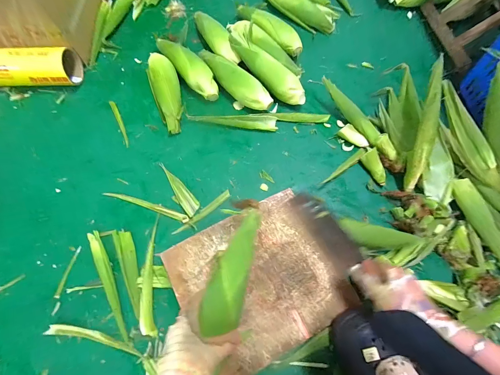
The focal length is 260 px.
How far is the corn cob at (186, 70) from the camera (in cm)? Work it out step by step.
Opposite edges: (162, 39), (213, 101)
Real span ≈ 21.1 cm
Apparent span = √((213 − 162)² + (101 − 39)²) = 80 px
Depth = focal length × real span ÷ apparent span = 260 × 21.1 ÷ 80 = 68.6 cm
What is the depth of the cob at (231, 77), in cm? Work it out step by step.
Opposite edges: (205, 50), (259, 110)
Real span ≈ 20.3 cm
Apparent span = √((259 − 205)² + (110 − 50)²) = 81 px
Depth = focal length × real span ÷ apparent span = 260 × 20.3 ÷ 81 = 65.2 cm
